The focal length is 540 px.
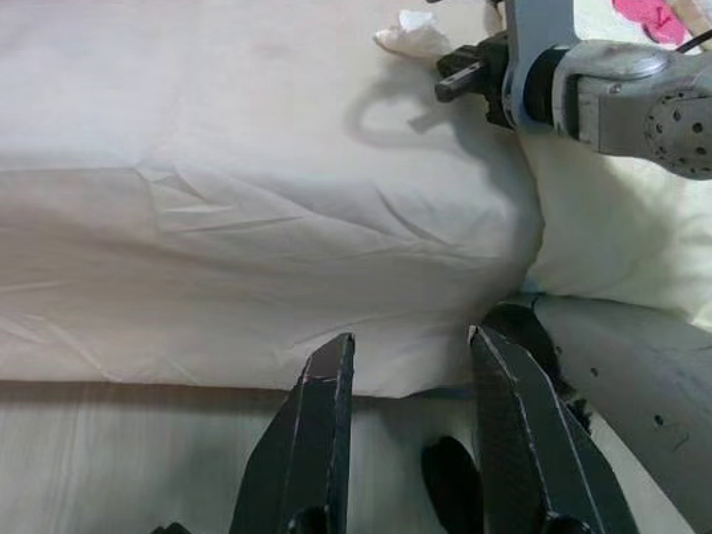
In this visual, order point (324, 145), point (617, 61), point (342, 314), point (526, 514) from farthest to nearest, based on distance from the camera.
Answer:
point (342, 314)
point (324, 145)
point (617, 61)
point (526, 514)

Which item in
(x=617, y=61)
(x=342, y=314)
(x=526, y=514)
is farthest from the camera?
(x=342, y=314)

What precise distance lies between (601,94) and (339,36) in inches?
7.43

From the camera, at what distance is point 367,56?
0.389m

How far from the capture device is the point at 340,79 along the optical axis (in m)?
0.374

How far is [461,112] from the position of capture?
380 millimetres

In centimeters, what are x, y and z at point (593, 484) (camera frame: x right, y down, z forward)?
(3.0, 2.8, 6.9)

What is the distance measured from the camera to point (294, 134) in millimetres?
344

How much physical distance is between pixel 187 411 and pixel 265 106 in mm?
382

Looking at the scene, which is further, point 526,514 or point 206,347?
point 206,347

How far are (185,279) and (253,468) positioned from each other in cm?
31.4

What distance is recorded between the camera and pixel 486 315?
1.400 ft

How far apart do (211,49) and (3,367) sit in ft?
0.973

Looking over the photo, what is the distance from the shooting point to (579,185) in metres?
0.350

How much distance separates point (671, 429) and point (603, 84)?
195mm

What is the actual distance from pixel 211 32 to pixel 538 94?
220 mm

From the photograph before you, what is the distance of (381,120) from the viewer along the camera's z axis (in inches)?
14.28

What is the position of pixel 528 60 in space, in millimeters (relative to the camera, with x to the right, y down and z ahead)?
(103, -123, 329)

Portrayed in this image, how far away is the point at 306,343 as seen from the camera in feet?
1.442

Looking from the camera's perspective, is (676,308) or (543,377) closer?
(543,377)

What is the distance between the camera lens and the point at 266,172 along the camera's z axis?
32.9 centimetres

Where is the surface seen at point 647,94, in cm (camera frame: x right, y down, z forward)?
(14.6, -8.6, 27.6)
